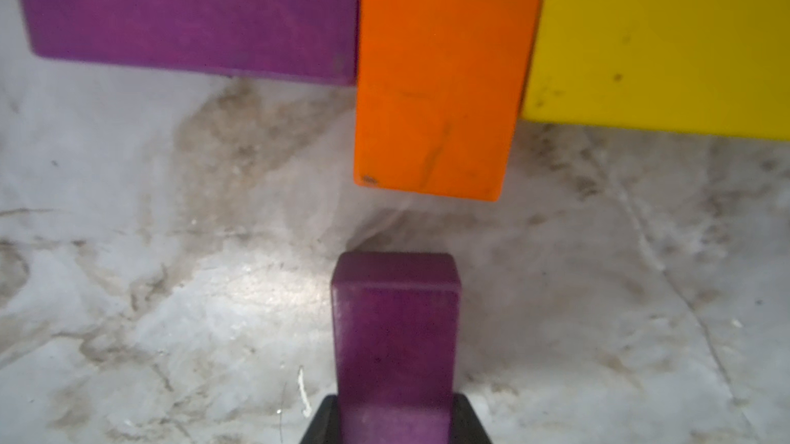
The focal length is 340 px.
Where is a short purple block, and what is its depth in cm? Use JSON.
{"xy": [394, 292], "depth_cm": 7.5}
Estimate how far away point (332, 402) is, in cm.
8.8
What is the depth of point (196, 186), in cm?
8.5
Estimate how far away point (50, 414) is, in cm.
11.9
